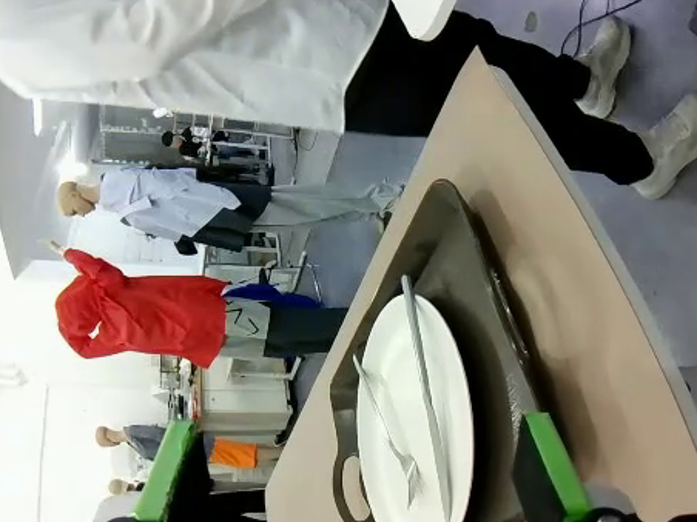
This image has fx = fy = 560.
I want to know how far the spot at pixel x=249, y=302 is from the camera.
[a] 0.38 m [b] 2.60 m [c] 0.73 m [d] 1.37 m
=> b
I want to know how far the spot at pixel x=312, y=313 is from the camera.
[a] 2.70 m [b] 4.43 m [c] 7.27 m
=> a
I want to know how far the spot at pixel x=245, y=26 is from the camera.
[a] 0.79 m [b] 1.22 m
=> a
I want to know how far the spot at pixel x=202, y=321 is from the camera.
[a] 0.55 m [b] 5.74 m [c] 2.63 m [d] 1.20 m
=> c
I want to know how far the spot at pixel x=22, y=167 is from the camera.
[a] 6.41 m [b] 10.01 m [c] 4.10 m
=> c
